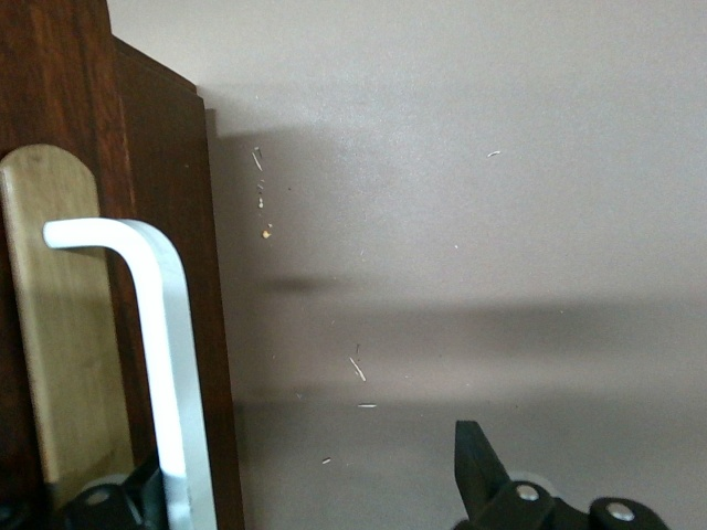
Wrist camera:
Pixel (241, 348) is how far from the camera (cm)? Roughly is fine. approximately 28 cm
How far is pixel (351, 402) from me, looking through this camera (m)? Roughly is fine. approximately 0.27 m
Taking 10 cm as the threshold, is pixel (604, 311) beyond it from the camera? yes
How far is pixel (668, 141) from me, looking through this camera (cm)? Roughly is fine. approximately 22 cm
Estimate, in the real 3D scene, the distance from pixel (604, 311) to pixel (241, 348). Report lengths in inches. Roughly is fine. approximately 9 in
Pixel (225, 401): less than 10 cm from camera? no
